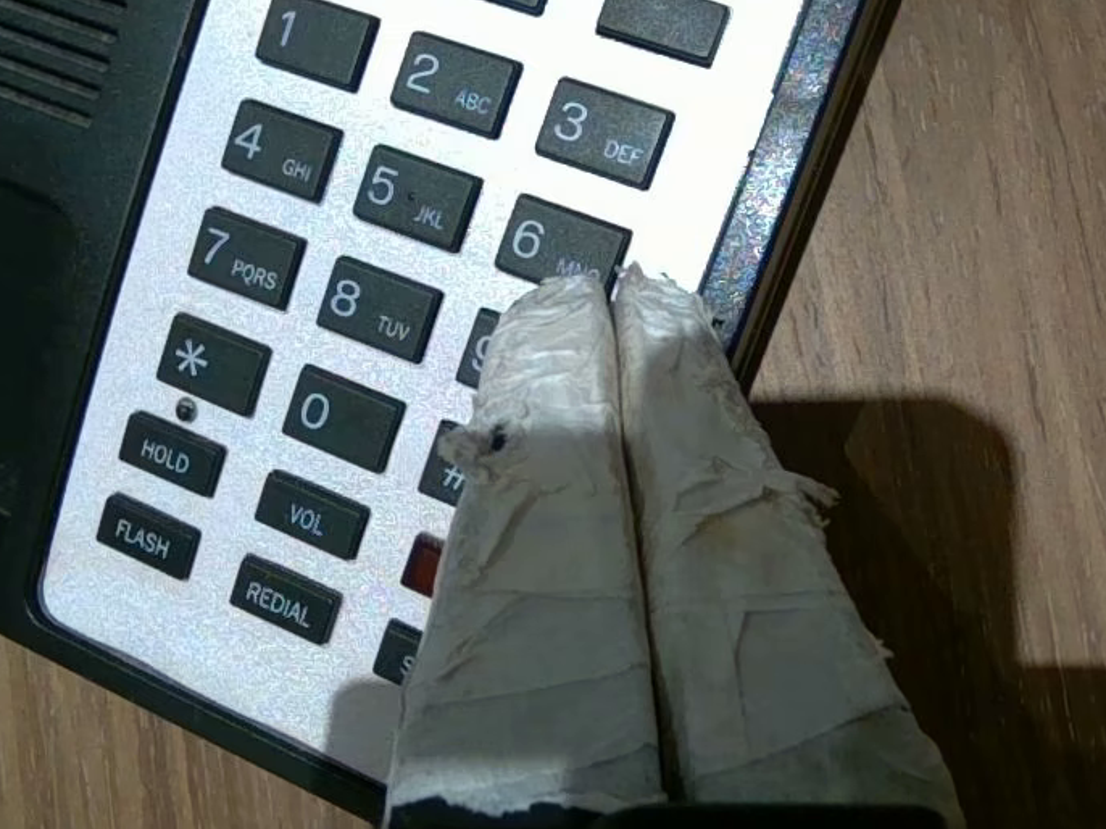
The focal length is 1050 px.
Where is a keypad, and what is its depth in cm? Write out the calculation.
Position in the image: (345, 418)
Edge pixels: (292, 398), (394, 439)
Size in the image = √((394 − 292)² + (439 − 398)²) = 110 px
Actual size ≈ 1.4 cm
Distance from the camera = focal length × actual size ÷ size in the image = 1050 × 1.4 ÷ 110 = 13.4 cm
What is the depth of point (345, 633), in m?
0.13
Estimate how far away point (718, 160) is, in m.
0.12
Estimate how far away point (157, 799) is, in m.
0.17
